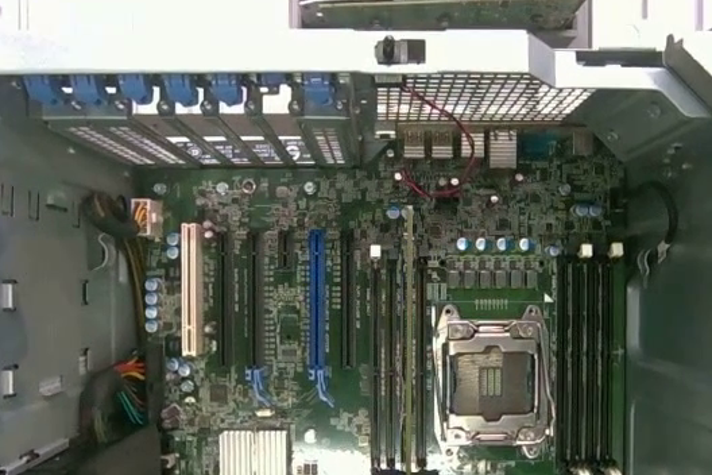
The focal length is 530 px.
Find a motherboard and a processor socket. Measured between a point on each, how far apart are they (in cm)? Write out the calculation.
Motherboard: at (353, 324), depth ≈ 35.2 cm
Processor socket: at (492, 378), depth ≈ 35.2 cm
Gap across the image ≈ 9.9 cm
Depth gap = 35.2 − 35.2 = 0.0 cm
Straight-line distance = √(gap across the image² + depth gap²) = √(9.9² + 0.0²) = 9.9 cm
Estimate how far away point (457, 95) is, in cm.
26.0
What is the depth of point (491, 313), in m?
0.35
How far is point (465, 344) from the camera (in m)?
0.35
